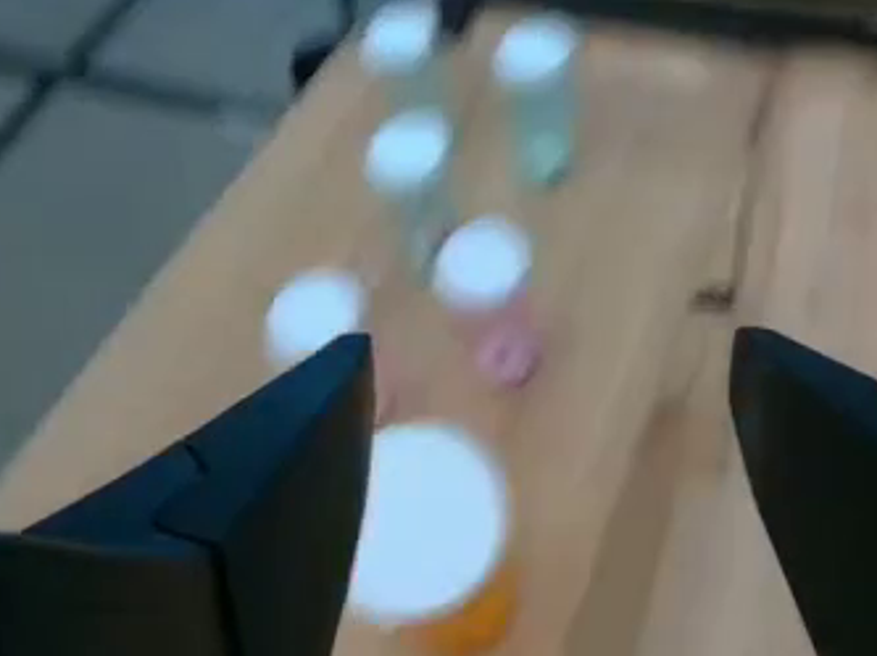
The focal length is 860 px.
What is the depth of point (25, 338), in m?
1.583
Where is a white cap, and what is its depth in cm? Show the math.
Location: (438, 499)
Endpoints: (419, 619), (449, 427)
Apparent size = sqrt((449 - 419)^2 + (619 - 427)^2) = 194 px
Real size: about 4.5 cm
Distance from the camera = focal length * real size / apparent size = 860 * 4.5 / 194 = 19.9 cm
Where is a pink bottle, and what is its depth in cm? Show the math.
Location: (483, 264)
Endpoints: (446, 307), (524, 299)
Apparent size = sqrt((524 - 446)^2 + (307 - 299)^2) = 78 px
Real size: about 2.3 cm
Distance from the camera = focal length * real size / apparent size = 860 * 2.3 / 78 = 25.4 cm
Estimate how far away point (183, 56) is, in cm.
206.1
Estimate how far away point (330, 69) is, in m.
0.404
